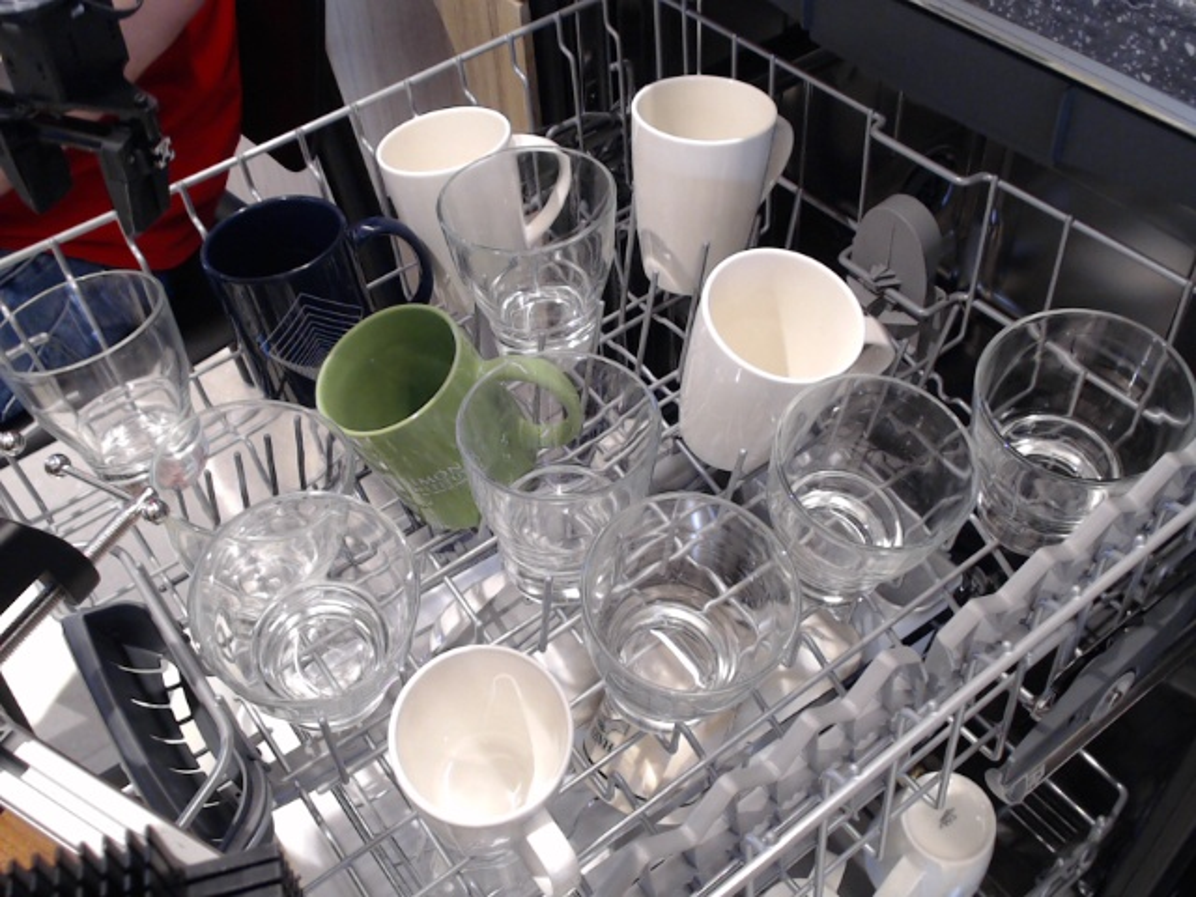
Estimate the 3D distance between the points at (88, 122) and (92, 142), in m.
0.022
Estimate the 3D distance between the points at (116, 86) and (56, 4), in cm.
5.4
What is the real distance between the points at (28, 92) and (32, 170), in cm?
5.6
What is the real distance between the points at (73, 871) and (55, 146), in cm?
42.4
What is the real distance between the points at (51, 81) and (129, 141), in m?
0.039
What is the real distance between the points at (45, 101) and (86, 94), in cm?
1.8
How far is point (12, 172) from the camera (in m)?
0.554
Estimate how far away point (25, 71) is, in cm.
50.4
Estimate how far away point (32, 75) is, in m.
0.504
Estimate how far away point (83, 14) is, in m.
0.503
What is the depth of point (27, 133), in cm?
54.3
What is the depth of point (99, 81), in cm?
52.5
